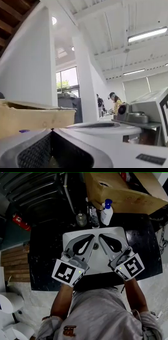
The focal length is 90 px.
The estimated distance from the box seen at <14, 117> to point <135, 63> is 5.52 metres.
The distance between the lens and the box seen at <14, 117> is 0.25 metres.
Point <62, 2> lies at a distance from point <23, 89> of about 1.55 metres.
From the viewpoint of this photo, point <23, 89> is 1.03 metres away.
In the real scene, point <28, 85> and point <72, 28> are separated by 1.50 metres, point to point.
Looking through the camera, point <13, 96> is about 1.09 metres away.
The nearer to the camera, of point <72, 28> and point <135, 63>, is point <72, 28>.
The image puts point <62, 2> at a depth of 1.24 metres.
